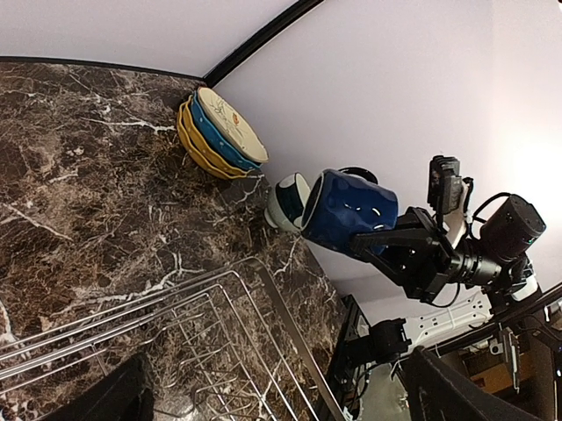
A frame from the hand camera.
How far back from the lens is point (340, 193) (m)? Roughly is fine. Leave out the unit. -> 0.29
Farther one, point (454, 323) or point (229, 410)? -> point (454, 323)
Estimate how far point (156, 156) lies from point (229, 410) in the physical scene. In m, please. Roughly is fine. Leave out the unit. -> 0.39
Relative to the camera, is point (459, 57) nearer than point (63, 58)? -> no
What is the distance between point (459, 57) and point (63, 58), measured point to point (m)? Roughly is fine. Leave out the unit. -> 0.82
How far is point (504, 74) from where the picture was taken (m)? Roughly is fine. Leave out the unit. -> 0.52
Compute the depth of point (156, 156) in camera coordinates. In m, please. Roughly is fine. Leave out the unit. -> 0.45
